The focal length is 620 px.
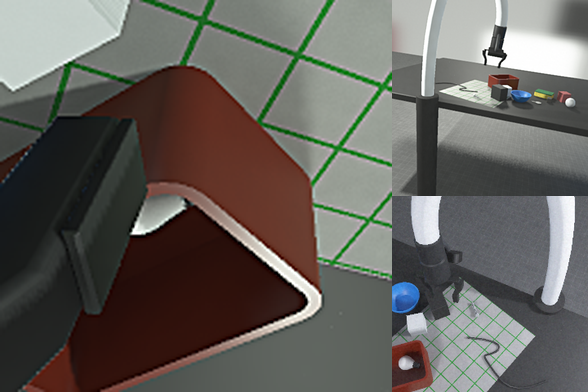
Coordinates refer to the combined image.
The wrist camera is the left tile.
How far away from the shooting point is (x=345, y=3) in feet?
0.728

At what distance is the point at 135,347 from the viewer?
0.326 m

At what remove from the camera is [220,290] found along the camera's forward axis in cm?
30.8

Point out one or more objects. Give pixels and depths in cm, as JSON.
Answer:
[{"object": "bin", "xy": [188, 260], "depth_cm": 33.6}]

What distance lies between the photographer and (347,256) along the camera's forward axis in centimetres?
34.4
